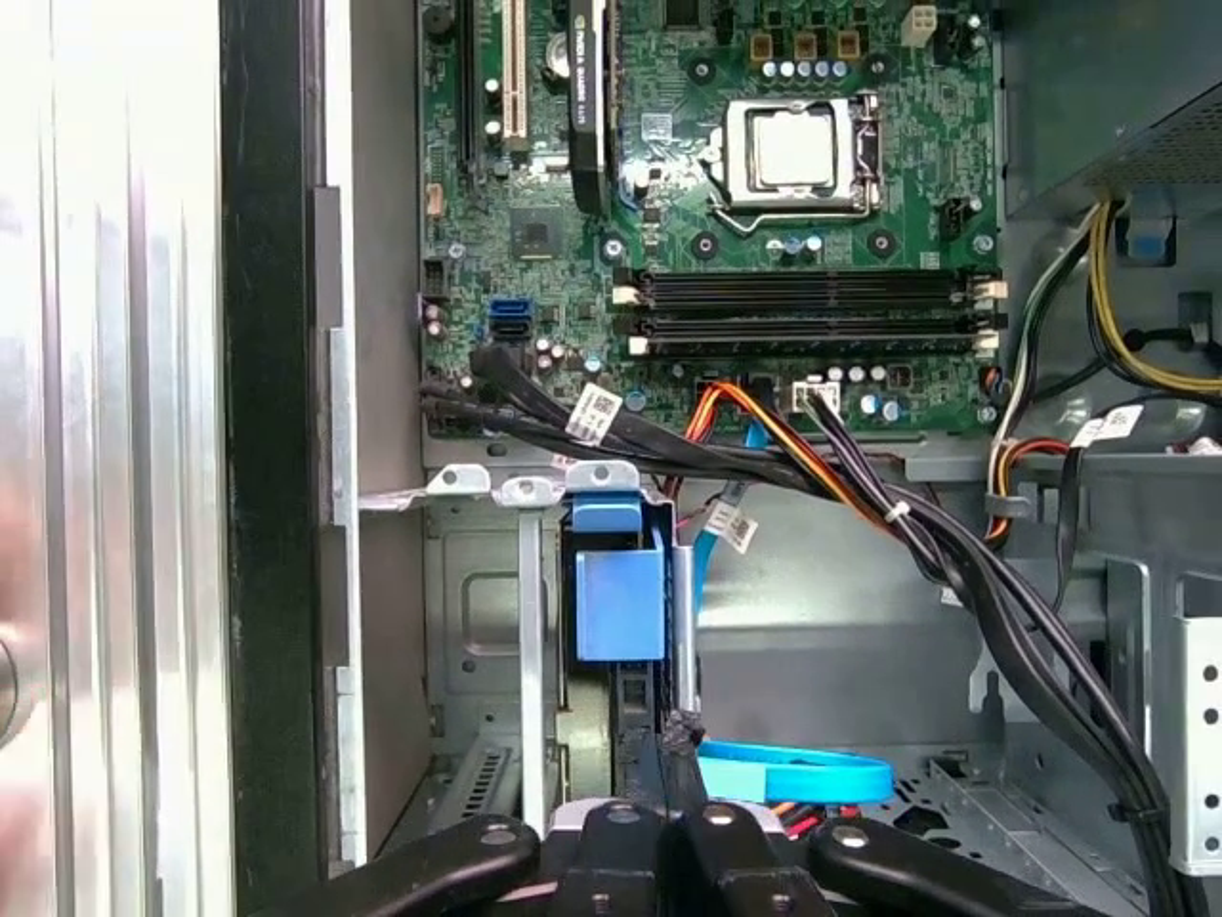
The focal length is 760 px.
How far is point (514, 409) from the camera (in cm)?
27.1
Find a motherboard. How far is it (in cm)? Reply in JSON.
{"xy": [680, 195], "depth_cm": 32.0}
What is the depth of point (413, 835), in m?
0.251
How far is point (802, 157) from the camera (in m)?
0.316
